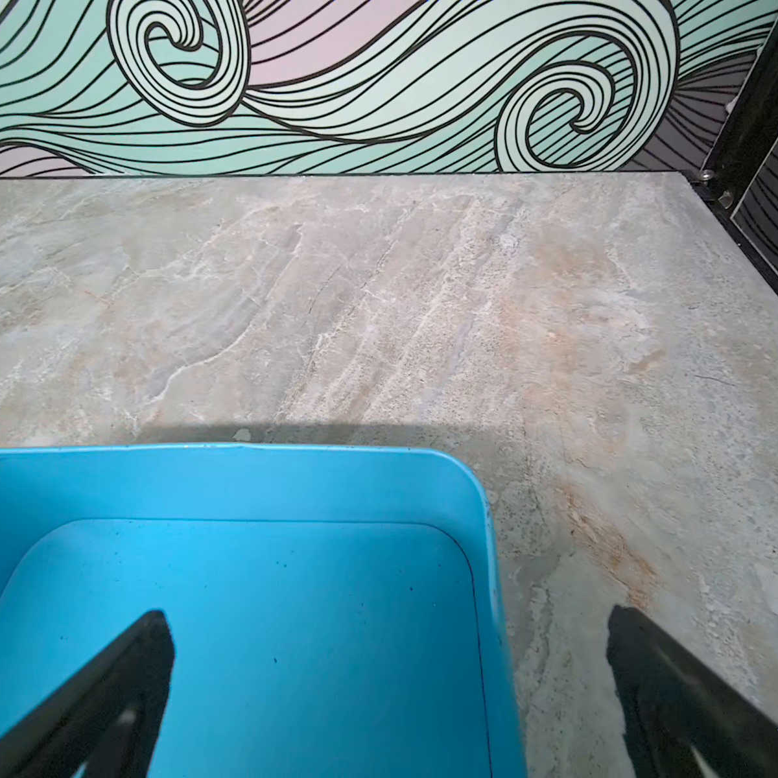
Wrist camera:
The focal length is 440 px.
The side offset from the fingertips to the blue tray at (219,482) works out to 59 mm to the left.
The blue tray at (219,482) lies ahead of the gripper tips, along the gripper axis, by 67 mm.
